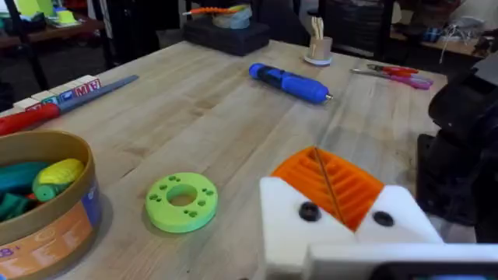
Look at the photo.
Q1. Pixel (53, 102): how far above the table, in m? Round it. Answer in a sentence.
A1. Its height is 0.02 metres.

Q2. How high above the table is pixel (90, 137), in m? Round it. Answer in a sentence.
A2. It's 0.00 metres up.

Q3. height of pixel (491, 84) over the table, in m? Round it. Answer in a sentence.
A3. It's 0.17 metres up.

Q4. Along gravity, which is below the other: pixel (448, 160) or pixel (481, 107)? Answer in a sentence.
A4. It's pixel (448, 160).

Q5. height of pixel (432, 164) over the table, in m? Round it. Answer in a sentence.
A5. It's 0.03 metres up.

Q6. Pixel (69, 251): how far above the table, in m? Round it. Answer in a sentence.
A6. It's 0.03 metres up.

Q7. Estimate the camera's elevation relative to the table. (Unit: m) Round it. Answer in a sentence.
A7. The camera is at 0.29 metres.

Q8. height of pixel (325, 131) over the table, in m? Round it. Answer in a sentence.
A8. Its height is 0.00 metres.

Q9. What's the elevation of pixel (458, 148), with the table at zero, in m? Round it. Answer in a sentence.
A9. It's 0.08 metres up.

